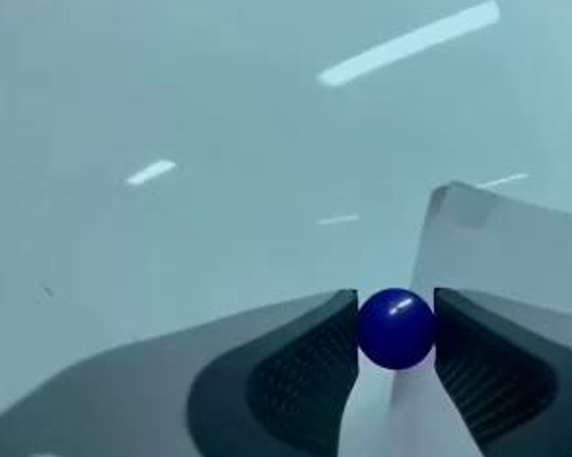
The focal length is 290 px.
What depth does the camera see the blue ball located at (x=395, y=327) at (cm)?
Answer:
10.1
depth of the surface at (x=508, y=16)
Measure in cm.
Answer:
20.5
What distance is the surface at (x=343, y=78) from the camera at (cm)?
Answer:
21.3
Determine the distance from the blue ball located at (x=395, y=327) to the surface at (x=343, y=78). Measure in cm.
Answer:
19.2
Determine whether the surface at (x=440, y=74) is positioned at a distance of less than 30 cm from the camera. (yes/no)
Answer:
yes
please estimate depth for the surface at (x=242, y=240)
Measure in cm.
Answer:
20.3
